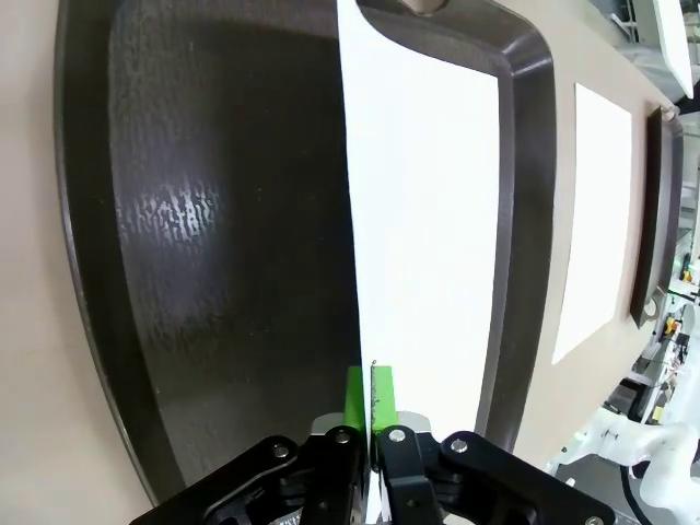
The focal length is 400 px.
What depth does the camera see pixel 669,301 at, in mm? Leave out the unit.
1751
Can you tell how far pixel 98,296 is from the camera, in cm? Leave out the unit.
12.5
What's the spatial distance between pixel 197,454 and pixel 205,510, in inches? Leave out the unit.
4.5
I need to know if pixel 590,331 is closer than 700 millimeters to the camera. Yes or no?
yes
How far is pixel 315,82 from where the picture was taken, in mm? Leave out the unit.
164
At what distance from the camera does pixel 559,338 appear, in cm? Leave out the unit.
39.1
